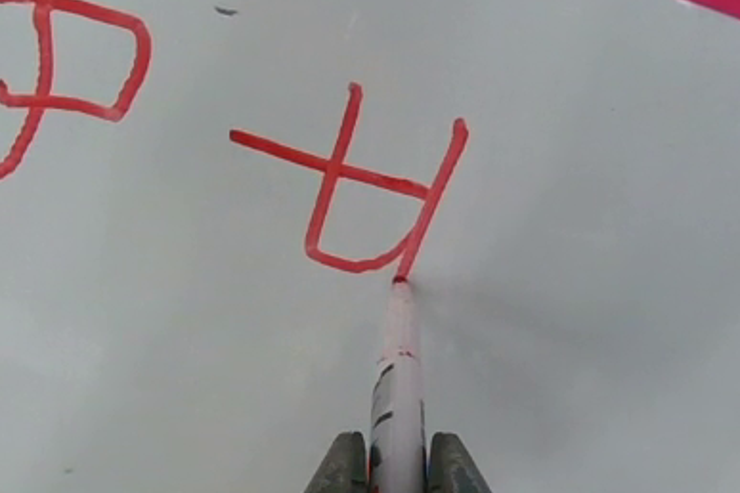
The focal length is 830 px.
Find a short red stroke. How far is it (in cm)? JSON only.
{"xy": [335, 169], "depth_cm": 17.2}
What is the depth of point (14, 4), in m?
0.159
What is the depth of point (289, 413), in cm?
22.4
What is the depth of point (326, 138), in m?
0.168
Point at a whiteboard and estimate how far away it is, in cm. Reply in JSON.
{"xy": [2, 300], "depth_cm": 21.2}
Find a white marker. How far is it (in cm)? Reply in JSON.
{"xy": [396, 455], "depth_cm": 12.1}
